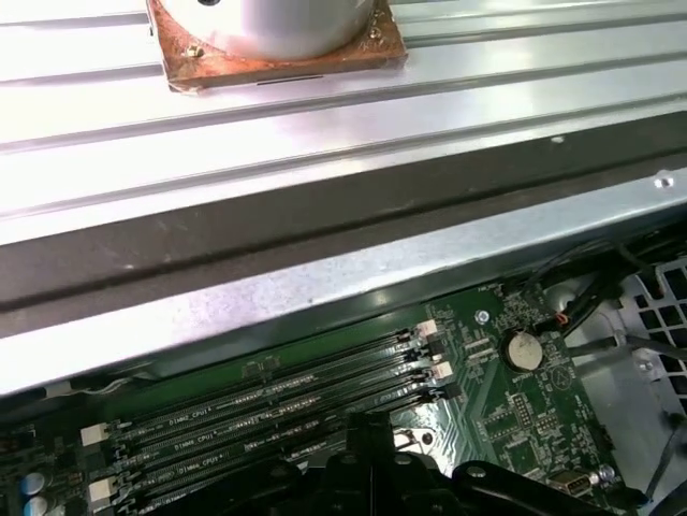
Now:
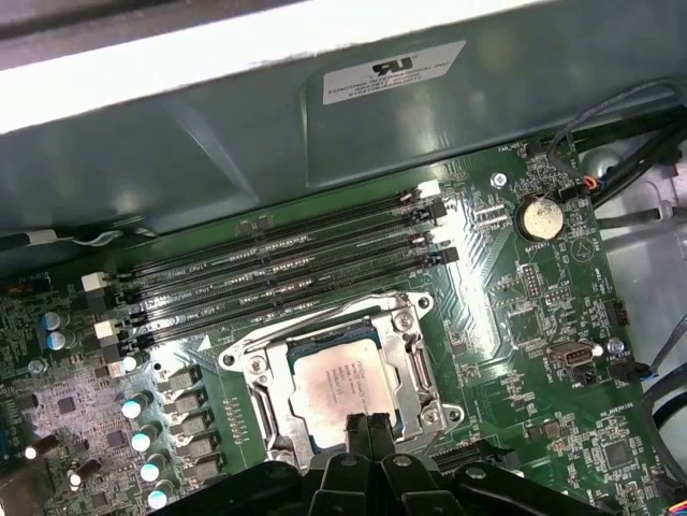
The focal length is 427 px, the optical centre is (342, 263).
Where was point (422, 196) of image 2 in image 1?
[422, 334]
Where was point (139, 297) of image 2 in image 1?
[138, 449]
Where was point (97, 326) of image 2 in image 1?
[92, 486]
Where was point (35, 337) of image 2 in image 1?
[6, 504]
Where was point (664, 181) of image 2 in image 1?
[613, 312]
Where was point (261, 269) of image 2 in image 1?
[268, 411]
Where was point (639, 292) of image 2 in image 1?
[614, 416]
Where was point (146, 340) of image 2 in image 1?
[143, 499]
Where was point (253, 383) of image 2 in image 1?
out of view
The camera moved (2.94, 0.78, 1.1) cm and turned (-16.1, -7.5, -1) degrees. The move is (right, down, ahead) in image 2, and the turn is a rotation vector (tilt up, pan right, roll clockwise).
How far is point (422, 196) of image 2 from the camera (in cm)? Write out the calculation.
In image 1: (422, 334)
Lens distortion: small
With the camera's turn undone = (422, 334) rotated by (16.1, 7.5, 1) degrees = (481, 215)
Disparity in x = 481 − 422 = 59 px
Pixels from centre = 481 − 342 = 139 px
Depth = (focal length × move right − pixels from centre × move ahead) / disparity = (427 × 2.94 − 139 × 1.1) / 59 = (1255.38 − 152.9) / 59 = 1102.48 / 59 = 18.7 cm
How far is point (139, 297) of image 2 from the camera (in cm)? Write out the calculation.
In image 1: (138, 449)
Lens distortion: small
With the camera's turn undone = (138, 449) rotated by (16.1, 7.5, 1) degrees = (213, 311)
Disparity in x = 213 − 139 = 74 px
Pixels from centre = 213 − 342 = -129 px
Depth = (focal length × move right − pixels from centre × move ahead) / disparity = (427 × 2.94 − (-129) × 1.1) / 74 = (1255.38 − (-141.9)) / 74 = 1397.28 / 74 = 18.9 cm
